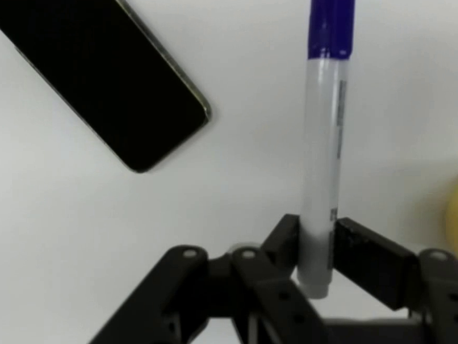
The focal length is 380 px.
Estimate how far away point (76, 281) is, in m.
0.323
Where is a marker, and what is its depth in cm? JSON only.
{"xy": [330, 49], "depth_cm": 13.4}
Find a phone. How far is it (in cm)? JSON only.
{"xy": [83, 40], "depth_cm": 23.6}
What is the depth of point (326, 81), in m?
0.137
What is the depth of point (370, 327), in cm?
9.5
